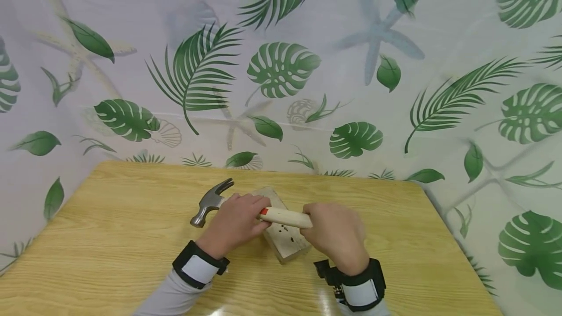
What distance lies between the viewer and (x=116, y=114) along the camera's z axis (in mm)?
556

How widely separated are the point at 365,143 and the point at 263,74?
0.341 m

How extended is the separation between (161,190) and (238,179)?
21.0 cm

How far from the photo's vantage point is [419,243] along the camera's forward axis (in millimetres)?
570

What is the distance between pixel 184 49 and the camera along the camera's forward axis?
1.443ft

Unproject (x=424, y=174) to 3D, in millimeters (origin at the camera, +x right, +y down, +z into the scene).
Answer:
(469, 57, 705)

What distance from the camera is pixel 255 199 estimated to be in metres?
0.430

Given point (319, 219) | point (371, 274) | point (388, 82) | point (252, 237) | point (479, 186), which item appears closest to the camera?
point (371, 274)

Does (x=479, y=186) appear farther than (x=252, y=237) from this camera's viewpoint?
Yes

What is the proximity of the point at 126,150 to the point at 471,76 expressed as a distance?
88.7 cm

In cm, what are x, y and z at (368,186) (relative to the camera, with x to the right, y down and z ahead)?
(29.4, 10.1, 70.6)

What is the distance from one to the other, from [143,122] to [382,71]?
574 millimetres

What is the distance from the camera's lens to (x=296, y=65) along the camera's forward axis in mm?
468

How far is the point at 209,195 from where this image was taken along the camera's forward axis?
0.495 metres

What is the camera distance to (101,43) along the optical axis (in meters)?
0.429

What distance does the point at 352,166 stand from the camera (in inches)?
27.69

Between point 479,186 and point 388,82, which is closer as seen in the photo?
point 388,82

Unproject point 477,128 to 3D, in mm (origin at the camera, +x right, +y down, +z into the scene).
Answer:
(516, -80, 574)

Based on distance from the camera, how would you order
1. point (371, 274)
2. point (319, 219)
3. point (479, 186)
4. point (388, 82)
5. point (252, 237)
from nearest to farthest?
1. point (371, 274)
2. point (319, 219)
3. point (252, 237)
4. point (388, 82)
5. point (479, 186)

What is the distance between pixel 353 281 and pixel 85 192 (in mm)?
679

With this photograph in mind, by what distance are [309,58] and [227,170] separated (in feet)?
1.403

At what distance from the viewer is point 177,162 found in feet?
2.277

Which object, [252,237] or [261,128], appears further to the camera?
[261,128]
